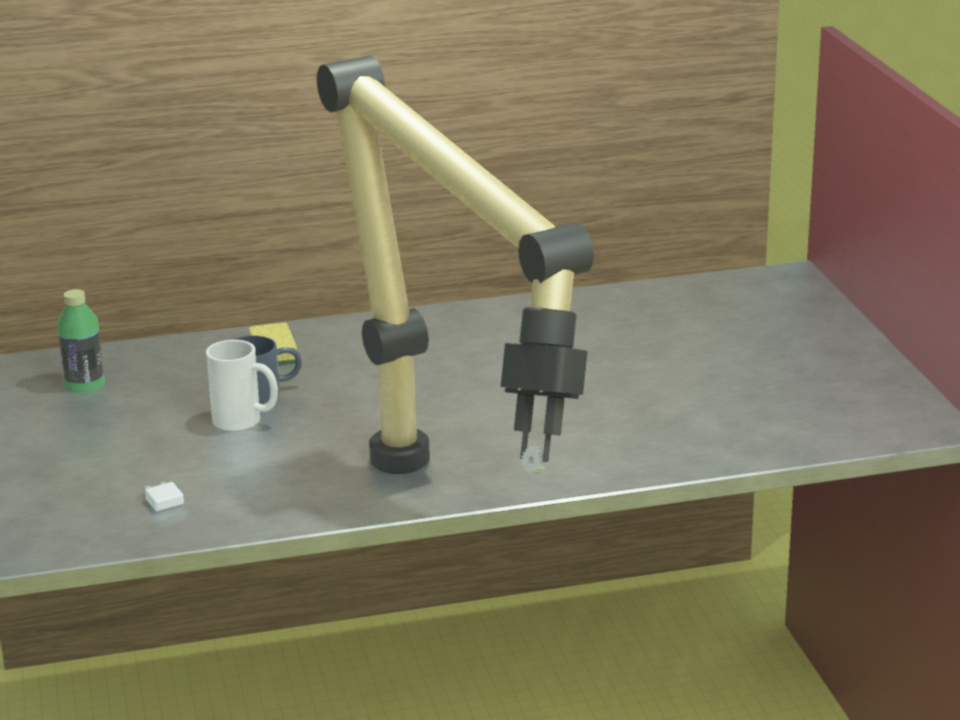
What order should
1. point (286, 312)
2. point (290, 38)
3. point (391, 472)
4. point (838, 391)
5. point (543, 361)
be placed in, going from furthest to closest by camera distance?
point (286, 312)
point (290, 38)
point (838, 391)
point (391, 472)
point (543, 361)

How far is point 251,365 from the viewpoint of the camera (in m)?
2.869

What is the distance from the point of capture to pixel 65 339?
9.765 feet

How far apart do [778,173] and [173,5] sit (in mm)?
2974

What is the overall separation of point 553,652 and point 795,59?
3616 millimetres

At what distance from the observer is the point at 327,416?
9.609ft

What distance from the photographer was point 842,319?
3197mm

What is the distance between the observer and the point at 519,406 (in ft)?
8.074

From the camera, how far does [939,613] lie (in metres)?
3.063

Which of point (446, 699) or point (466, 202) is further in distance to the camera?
point (446, 699)

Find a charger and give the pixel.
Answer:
(164, 496)

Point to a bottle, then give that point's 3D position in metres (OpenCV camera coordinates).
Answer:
[80, 345], at (-0.595, -0.022, 2.978)

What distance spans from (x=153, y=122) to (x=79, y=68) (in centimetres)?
15.0

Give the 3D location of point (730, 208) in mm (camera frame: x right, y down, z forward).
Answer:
(452, -274, 3608)

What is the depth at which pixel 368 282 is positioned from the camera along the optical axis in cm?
269.5

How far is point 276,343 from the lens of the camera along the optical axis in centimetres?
297.2

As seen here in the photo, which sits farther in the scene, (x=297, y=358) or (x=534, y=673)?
(x=534, y=673)

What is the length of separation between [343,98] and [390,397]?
1.361ft

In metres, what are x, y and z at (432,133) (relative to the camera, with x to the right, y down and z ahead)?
(-0.061, -0.290, 2.558)
